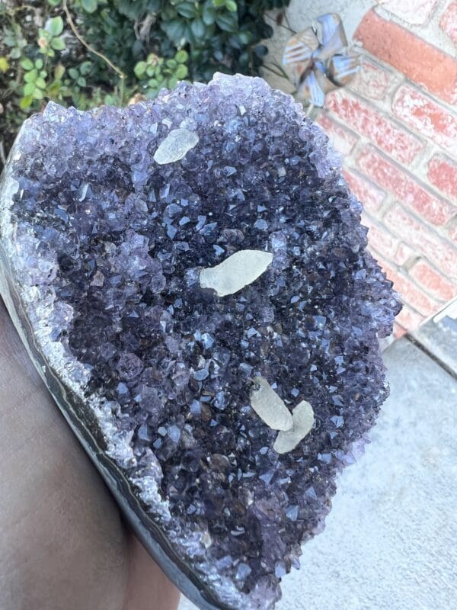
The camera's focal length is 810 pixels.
Q: I'd like to know the width of the metal wall ornament. [m]
A: around 0.14 m
